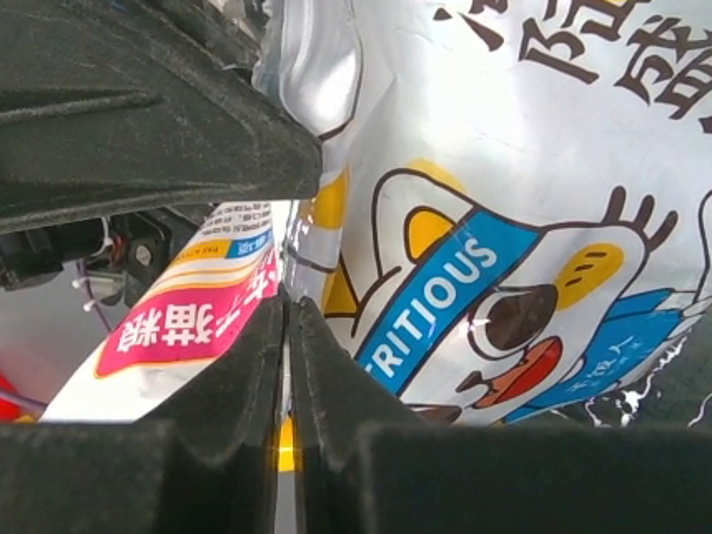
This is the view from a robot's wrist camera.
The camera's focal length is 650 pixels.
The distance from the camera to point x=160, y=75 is 11.4 centimetres.
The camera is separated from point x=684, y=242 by 18.0 centimetres.
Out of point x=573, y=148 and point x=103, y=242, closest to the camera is point x=573, y=148.
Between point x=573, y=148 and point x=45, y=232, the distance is 51.9 centimetres.
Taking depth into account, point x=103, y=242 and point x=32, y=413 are 40.3 centimetres apart.
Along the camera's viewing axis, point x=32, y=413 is 88.4 centimetres out.
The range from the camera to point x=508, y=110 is 15.0 centimetres.
